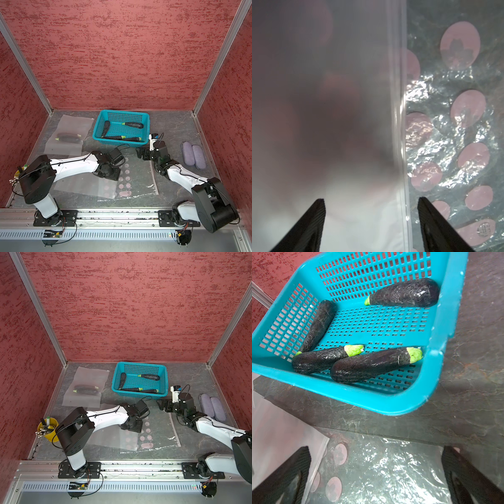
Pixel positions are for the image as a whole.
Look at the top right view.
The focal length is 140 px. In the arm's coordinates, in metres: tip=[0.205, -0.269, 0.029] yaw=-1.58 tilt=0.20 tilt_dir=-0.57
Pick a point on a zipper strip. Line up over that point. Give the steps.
Zipper strip: pixel (399, 130)
Spot straight below the gripper: (369, 186)
Offset right in the image ≈ 0.022 m
Offset up in the image ≈ 0.042 m
Image right, in the arm's axes = (cos(yaw), sin(yaw)) = (cos(-1.58), sin(-1.58)) = (-0.009, -1.000)
Image up, in the arm's axes = (-sin(yaw), cos(yaw)) = (1.000, -0.009)
Move = offset right * image right + offset up * image up = 0.022 * (-0.009, -1.000) + 0.042 * (1.000, -0.009) = (0.042, -0.022) m
New position = tip + move = (0.205, -0.269) + (0.042, -0.022) = (0.247, -0.291) m
Distance to move = sqrt(0.042^2 + (-0.022)^2) = 0.047 m
Lined up already (within 0.02 m)? 0.047 >= 0.02, so no
